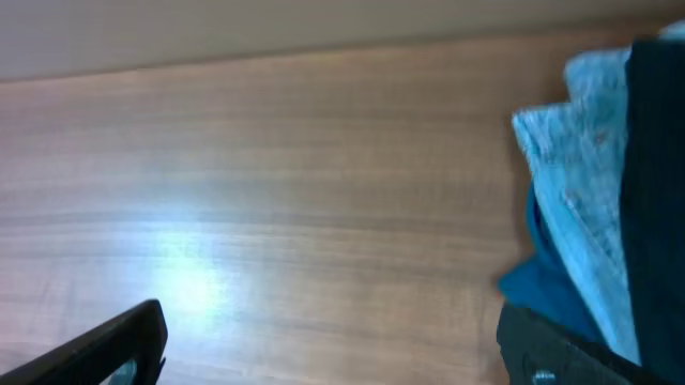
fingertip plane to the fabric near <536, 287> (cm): 15.8
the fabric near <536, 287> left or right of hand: right
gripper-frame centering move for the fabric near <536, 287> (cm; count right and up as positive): 16.4, -12.1
